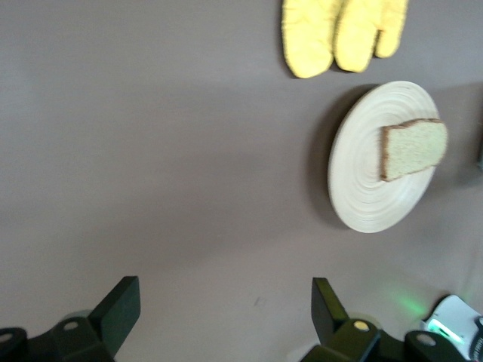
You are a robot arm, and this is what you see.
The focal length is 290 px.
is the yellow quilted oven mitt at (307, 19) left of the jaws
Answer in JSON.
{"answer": false}

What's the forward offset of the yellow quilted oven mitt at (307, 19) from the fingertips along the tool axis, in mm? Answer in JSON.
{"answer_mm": 303}

